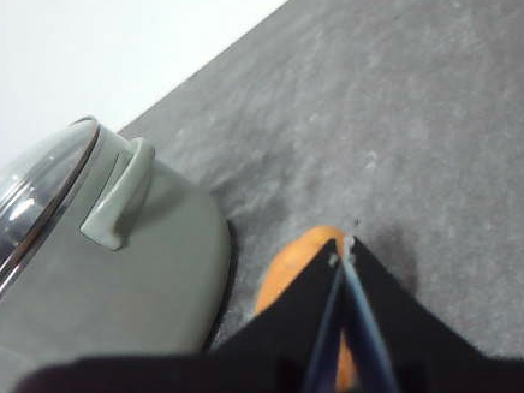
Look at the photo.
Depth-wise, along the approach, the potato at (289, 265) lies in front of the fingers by 10 centimeters.
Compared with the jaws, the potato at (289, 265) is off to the left.
